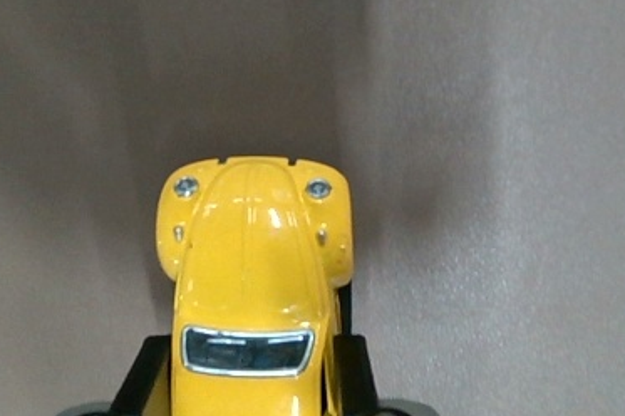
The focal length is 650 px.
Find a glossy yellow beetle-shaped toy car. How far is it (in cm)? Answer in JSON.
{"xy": [250, 354], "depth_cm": 13.2}
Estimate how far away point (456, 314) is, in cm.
16.9
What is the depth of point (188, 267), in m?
0.138
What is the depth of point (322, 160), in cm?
16.3
